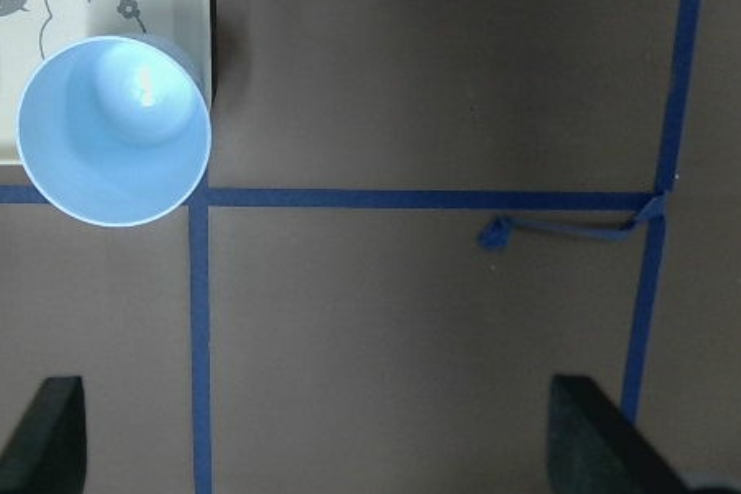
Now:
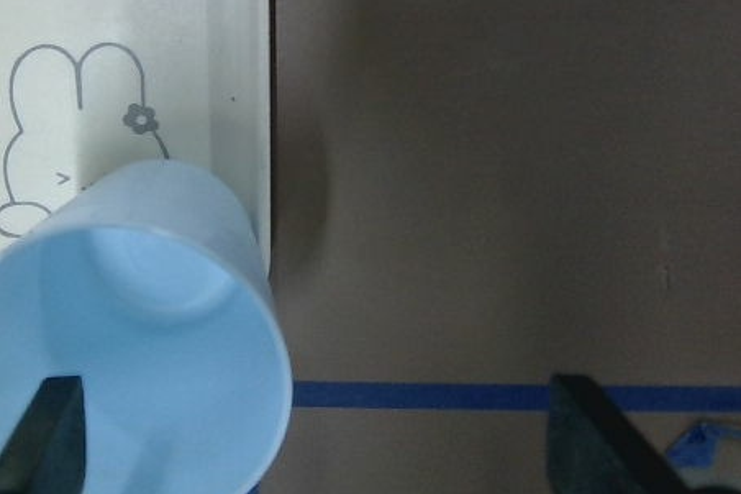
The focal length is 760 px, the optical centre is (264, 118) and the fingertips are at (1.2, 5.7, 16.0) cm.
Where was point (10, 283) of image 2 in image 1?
[51, 87]
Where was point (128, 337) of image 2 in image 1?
[120, 148]
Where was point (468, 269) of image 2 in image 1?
[342, 112]
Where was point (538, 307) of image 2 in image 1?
[390, 137]
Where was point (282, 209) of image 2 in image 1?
[220, 68]
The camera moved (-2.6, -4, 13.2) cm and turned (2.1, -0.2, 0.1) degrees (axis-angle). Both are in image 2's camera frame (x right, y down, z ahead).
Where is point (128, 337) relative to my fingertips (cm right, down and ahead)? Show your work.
In image 1: (120, 148)
Lens distortion: small
Without the rotation = (120, 148) rotated by (-2.1, 0.2, -0.1) degrees = (123, 176)
Parallax in y = 176 - 337 = -161 px
Pixels from centre = 176 - 118 = 58 px
Depth = (focal length · move down - pixels from centre · move ahead) / parallax = (760 · (-4) - 58 · 13.2) / (-161) = (-3040 - 765.6) / (-161) = -3805.6 / (-161) = 23.6 cm
Right of the camera = (x - centre x) · depth / focal length = (128 - 264) · 23.6 / 760 = -4.2 cm
Down from the camera = (y - centre y) · depth / focal length = (337 - 118) · 23.6 / 760 = 6.8 cm
Offset = (right, down, depth) - fingertips = (-4.2, 6.8, 23.6) - (1.2, 5.7, 16.0) = (-5.4, 1.1, 7.6) cm
Would the fingertips close on that exact spot? no
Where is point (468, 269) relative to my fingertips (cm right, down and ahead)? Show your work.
In image 1: (342, 112)
Lens distortion: small
Without the rotation = (342, 112) rotated by (-2.1, 0.2, -0.1) degrees = (345, 140)
Parallax in y = 140 - 269 = -129 px
Pixels from centre = 140 - 118 = 22 px
Depth = (focal length · move down - pixels from centre · move ahead) / parallax = (760 · (-4) - 22 · 13.2) / (-129) = (-3040 - 290.4) / (-129) = -3330.4 / (-129) = 25.8 cm
Right of the camera = (x - centre x) · depth / focal length = (468 - 264) · 25.8 / 760 = 6.9 cm
Down from the camera = (y - centre y) · depth / focal length = (269 - 118) · 25.8 / 760 = 5.1 cm
Offset = (right, down, depth) - fingertips = (6.9, 5.1, 25.8) - (1.2, 5.7, 16.0) = (5.7, -0.6, 9.8) cm
Would the fingertips close on that exact spot? no
